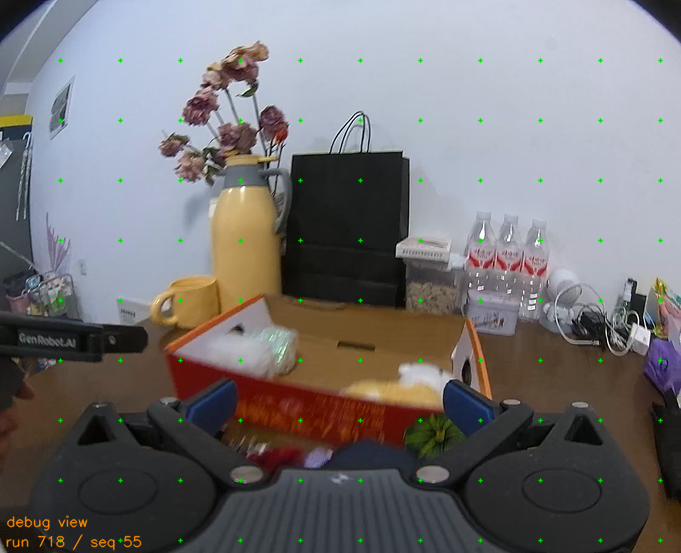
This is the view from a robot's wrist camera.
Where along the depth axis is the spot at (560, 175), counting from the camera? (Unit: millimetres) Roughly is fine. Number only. 525
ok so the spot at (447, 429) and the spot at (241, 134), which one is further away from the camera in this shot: spot at (241, 134)
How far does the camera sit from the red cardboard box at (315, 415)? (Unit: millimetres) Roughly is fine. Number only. 267
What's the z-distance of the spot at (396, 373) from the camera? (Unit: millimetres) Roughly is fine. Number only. 416
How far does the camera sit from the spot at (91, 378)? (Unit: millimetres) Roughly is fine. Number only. 346
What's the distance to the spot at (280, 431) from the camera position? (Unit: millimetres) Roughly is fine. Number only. 289
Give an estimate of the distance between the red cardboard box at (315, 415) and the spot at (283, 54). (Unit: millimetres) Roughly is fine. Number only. 868
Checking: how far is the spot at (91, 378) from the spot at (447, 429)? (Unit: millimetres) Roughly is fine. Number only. 463
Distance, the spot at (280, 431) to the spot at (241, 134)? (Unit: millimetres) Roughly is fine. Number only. 551
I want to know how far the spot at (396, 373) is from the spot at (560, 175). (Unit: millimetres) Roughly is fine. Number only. 564
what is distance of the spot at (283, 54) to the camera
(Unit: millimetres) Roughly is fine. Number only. 639
